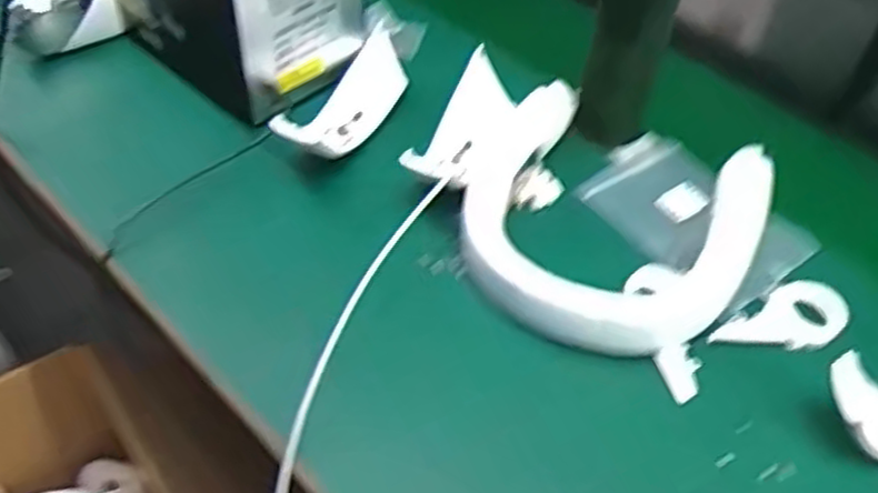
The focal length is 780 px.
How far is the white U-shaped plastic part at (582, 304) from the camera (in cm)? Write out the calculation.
Edge pixels: (466, 186), (746, 275)
Actual size ~ 20.4 cm
Size in the image = sqrt((746 - 466)**2 + (275 - 186)**2) = 294 px
Depth = focal length * actual size / size in the image = 780 * 20.4 / 294 = 54.1 cm
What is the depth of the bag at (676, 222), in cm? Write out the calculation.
Edge pixels: (615, 150), (776, 287)
Actual size ~ 15.7 cm
Size in the image = sqrt((776 - 615)**2 + (287 - 150)**2) = 211 px
Depth = focal length * actual size / size in the image = 780 * 15.7 / 211 = 58.0 cm
